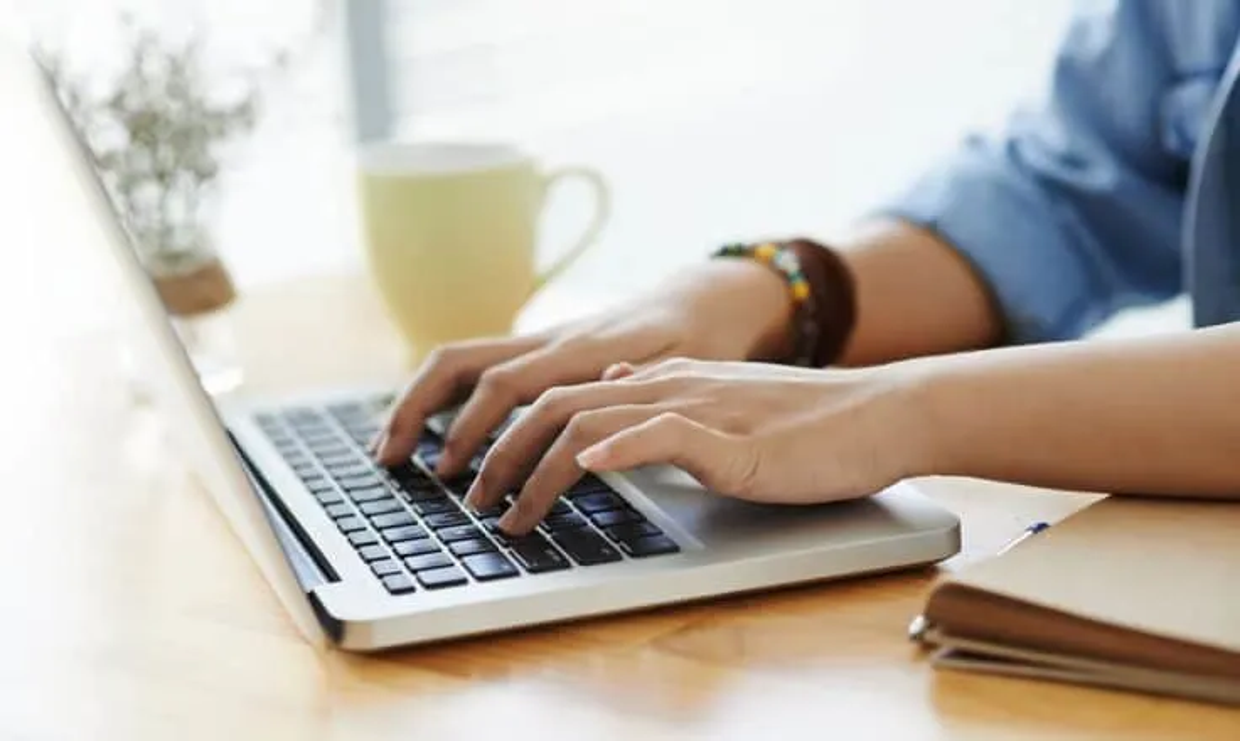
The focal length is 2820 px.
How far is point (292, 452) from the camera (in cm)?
116.4
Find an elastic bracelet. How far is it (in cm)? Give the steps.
Location: (809, 295)
Edge pixels: (777, 243), (843, 352)
Size in pixels = √((843 - 777)² + (352 - 243)²) = 127 px
Actual size ≈ 5.9 cm
Depth = focal length × actual size / size in pixels = 2820 × 5.9 / 127 = 131.0 cm
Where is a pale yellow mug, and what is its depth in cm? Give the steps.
Location: (460, 234)
Edge pixels: (369, 261), (607, 192)
Size in pixels = √((607 - 369)² + (261 - 192)²) = 248 px
Actual size ≈ 11.9 cm
Depth = focal length × actual size / size in pixels = 2820 × 11.9 / 248 = 135.3 cm
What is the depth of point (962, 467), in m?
1.044
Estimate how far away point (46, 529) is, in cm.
112.4
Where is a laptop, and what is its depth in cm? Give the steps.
Location: (422, 526)
Edge pixels: (10, 108), (954, 553)
Size in pixels = √((954 - 10)² + (553 - 108)²) = 1044 px
Actual size ≈ 37.8 cm
Depth = focal length × actual size / size in pixels = 2820 × 37.8 / 1044 = 102.1 cm
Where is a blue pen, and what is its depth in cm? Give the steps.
Location: (925, 625)
Edge pixels: (908, 637), (1047, 522)
Size in pixels = √((1047 - 908)² + (637 - 522)²) = 180 px
Actual size ≈ 6.1 cm
Depth = focal length × actual size / size in pixels = 2820 × 6.1 / 180 = 95.6 cm
